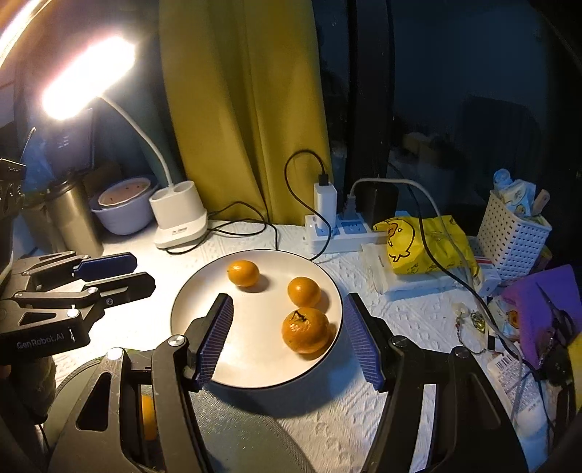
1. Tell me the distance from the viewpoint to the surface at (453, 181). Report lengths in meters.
0.376 m
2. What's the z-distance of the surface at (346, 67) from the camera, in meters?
0.275 m
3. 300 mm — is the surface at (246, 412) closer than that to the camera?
Yes
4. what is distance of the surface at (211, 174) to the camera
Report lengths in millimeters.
358 mm
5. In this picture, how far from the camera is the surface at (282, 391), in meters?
0.164 m
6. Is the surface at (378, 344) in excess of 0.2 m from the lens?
No
